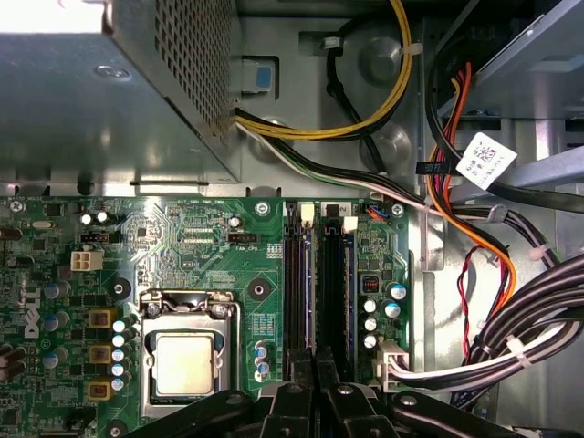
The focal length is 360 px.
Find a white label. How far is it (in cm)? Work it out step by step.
Location: (485, 160)
Edge pixels: (466, 149), (501, 173)
Apparent span = sqrt((501 - 466)**2 + (173 - 149)**2) = 42 px
Physical span ~ 1.3 cm
Depth = focal length * physical span / apparent span = 360 * 1.3 / 42 = 11.1 cm
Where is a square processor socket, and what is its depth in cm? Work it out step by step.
Location: (183, 373)
Edge pixels: (184, 333), (184, 396)
Apparent span = 396 - 333 = 63 px
Physical span ~ 3.2 cm
Depth = focal length * physical span / apparent span = 360 * 3.2 / 63 = 18.3 cm
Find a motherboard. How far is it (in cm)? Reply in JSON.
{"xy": [144, 306], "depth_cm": 18.8}
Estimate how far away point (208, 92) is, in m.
0.123
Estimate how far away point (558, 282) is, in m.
0.131
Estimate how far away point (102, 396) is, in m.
0.185
